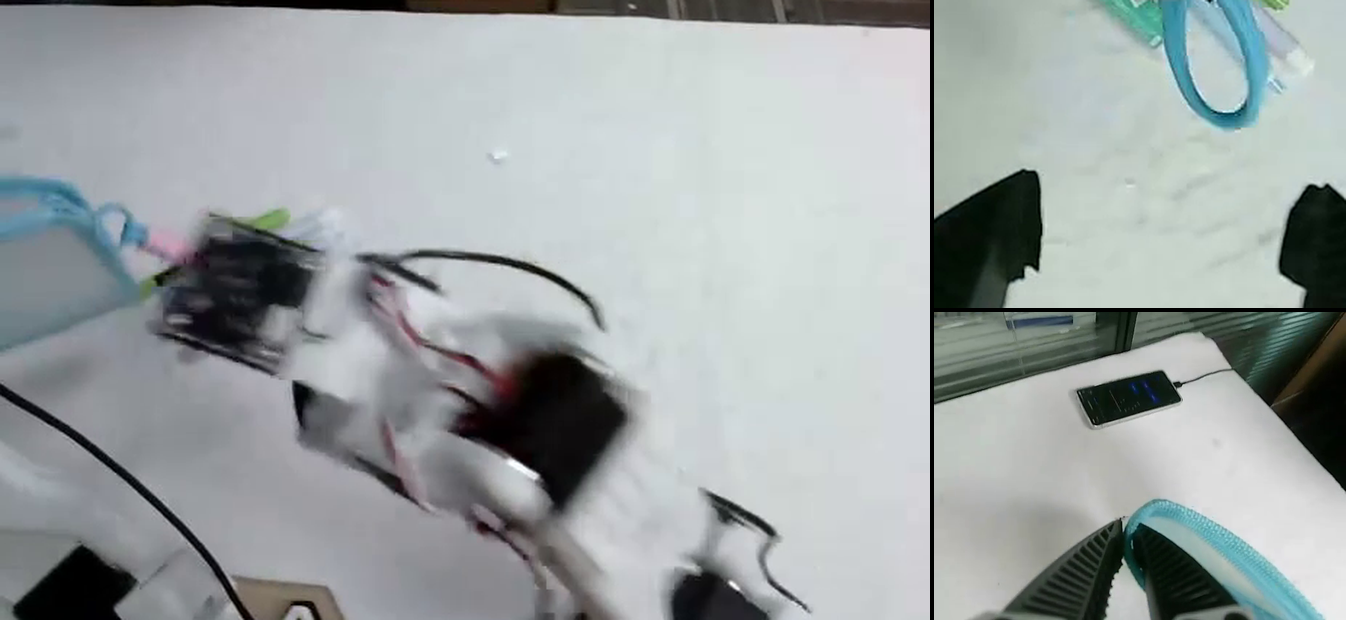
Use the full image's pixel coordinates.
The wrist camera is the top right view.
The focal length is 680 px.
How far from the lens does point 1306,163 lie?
0.39 metres

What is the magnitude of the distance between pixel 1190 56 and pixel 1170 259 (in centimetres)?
10.9

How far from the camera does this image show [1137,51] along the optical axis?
1.189 feet

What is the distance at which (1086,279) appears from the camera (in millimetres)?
337

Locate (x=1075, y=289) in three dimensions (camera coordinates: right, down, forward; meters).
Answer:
(-0.031, 0.066, 0.335)

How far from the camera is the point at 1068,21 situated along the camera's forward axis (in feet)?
1.16

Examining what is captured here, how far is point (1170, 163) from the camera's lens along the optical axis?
359 millimetres

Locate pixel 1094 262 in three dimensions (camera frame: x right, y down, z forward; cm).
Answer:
(-2.3, 5.3, 33.9)

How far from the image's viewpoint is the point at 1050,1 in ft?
1.16

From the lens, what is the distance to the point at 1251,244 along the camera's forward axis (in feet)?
1.21

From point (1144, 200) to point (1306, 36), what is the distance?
5.53 inches

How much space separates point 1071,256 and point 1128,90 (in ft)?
0.30

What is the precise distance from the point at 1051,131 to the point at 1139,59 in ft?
0.20

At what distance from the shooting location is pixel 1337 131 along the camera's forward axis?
396 mm
